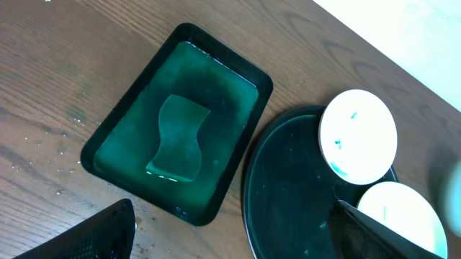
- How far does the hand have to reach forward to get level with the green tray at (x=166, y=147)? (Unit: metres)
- The green tray at (x=166, y=147) is 0.225 metres ahead.
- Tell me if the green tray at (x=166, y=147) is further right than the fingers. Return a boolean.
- False
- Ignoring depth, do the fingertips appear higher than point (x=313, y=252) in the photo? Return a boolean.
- True.
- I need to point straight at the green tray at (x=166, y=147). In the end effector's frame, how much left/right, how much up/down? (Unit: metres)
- You'd move 0.096 metres to the left and 0.101 metres down.
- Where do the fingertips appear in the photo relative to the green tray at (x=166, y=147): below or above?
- The fingertips appear below the green tray at (x=166, y=147) in the photo.
